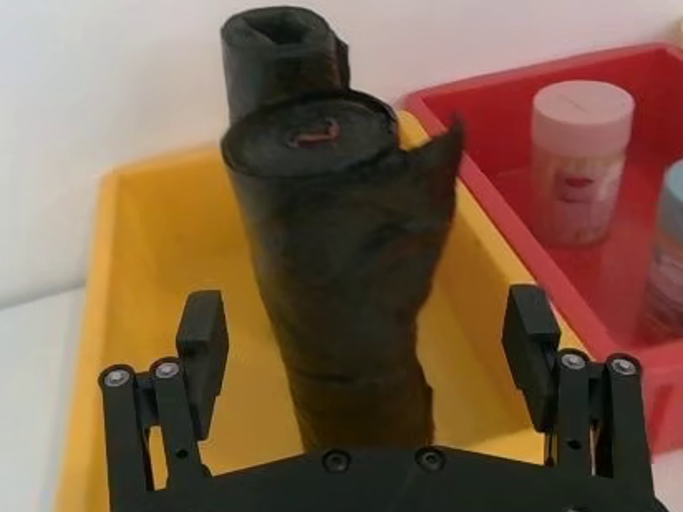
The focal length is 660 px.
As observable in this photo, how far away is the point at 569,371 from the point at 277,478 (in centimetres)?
7.4

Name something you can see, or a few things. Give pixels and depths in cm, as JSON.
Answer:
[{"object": "garbage bag", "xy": [348, 285], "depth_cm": 18.1}]

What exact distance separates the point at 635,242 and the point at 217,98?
0.255 meters

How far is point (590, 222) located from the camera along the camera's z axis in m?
0.368

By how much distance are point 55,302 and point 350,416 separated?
25.1cm

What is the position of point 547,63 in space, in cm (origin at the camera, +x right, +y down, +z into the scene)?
(13.7, -12.8, 43.1)

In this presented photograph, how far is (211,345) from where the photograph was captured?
0.523 ft

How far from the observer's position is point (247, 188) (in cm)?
16.7

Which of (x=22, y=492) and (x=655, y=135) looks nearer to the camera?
(x=22, y=492)

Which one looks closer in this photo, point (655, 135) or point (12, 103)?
point (12, 103)

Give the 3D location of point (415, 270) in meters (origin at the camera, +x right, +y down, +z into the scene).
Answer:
(0.021, 0.004, 0.187)

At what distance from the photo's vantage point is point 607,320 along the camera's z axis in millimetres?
337

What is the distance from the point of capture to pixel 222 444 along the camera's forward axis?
29.9 centimetres

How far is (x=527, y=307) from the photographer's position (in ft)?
0.535

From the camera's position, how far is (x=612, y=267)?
0.367 metres

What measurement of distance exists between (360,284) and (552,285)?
4.12 inches

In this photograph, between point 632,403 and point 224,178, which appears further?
point 224,178

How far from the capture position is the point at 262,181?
161 millimetres
